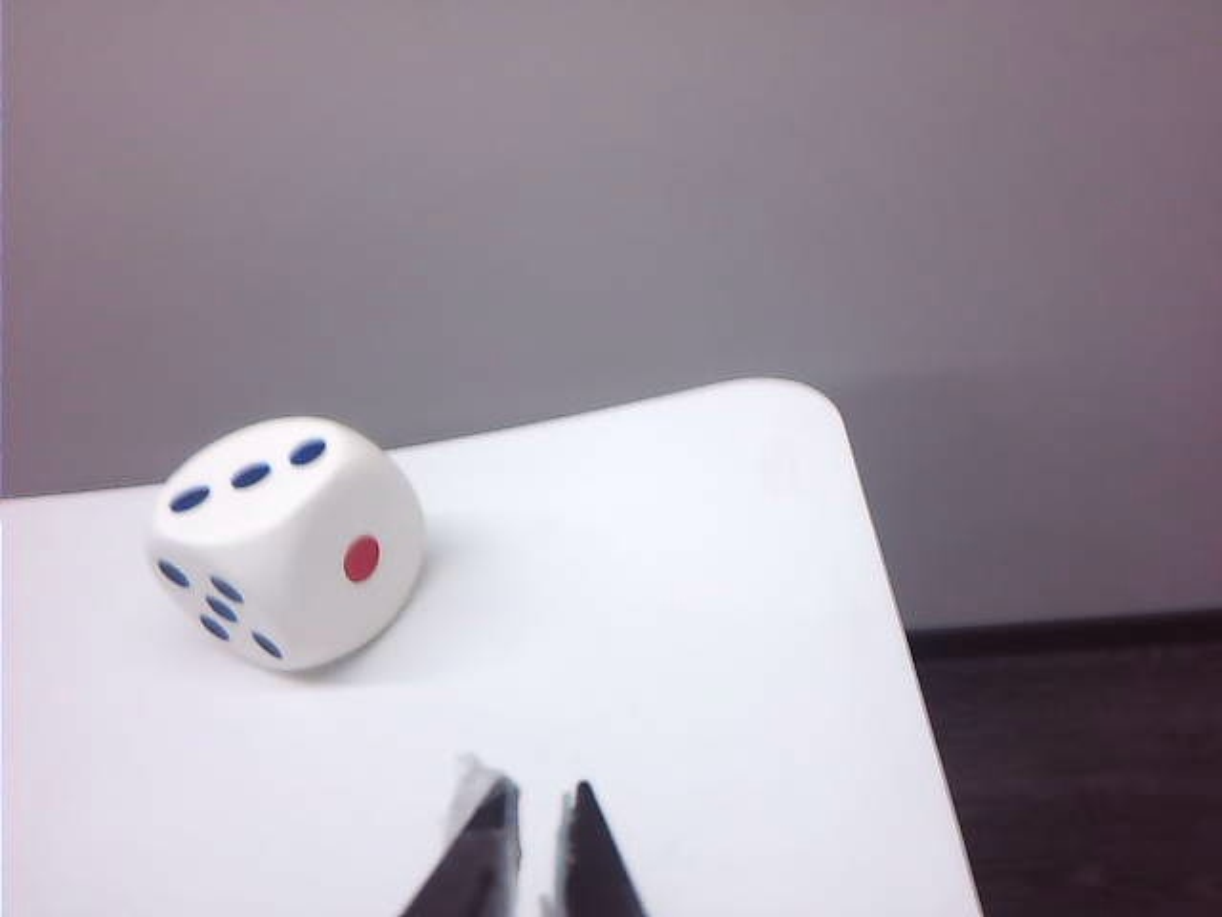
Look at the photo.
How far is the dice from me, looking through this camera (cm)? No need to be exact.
Somewhere near 33 cm.
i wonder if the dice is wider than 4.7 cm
yes
